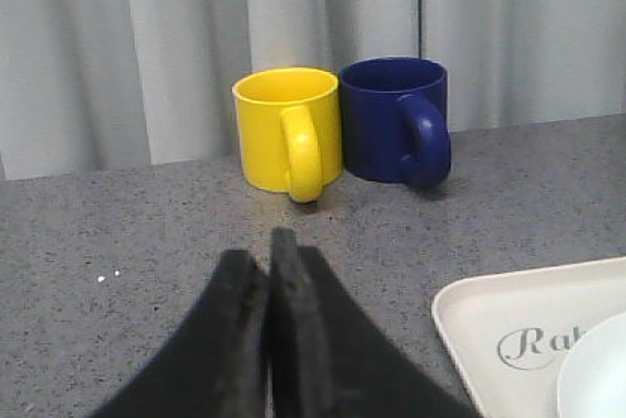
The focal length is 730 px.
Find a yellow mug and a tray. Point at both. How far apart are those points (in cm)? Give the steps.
Yellow mug: at (286, 107), depth ≈ 57.2 cm
Tray: at (509, 327), depth ≈ 42.2 cm
Gap in the image plane ≈ 18.0 cm
Depth gap = 57.2 − 42.2 = 15.0 cm
Distance = √(gap in the image plane² + depth gap²) = √(18.0² + 15.0²) = 23.4 cm
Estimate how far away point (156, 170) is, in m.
0.671
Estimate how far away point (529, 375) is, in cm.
38.7
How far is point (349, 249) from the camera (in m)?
0.516
